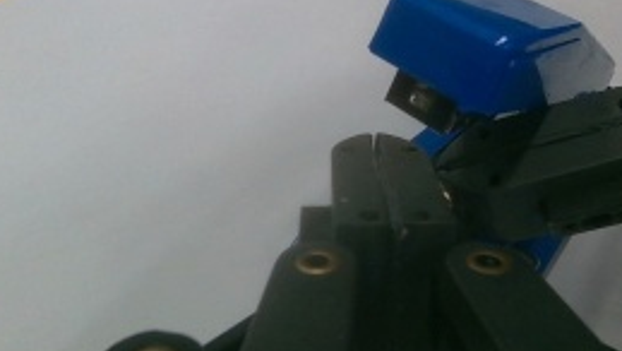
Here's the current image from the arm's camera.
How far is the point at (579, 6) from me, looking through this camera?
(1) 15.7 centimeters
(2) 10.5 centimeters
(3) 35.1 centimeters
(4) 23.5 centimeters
4
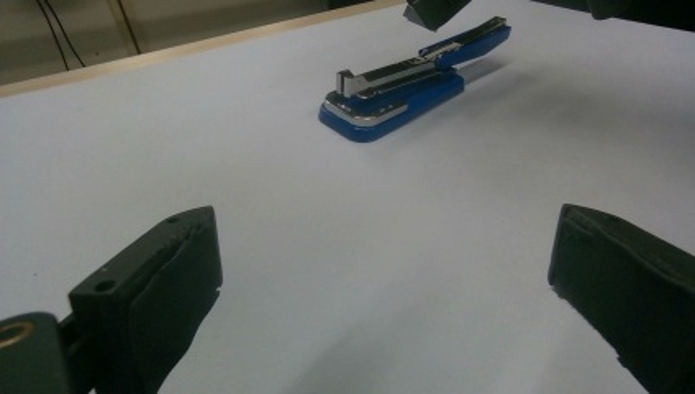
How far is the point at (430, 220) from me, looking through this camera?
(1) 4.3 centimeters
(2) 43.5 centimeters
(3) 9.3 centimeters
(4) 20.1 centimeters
4
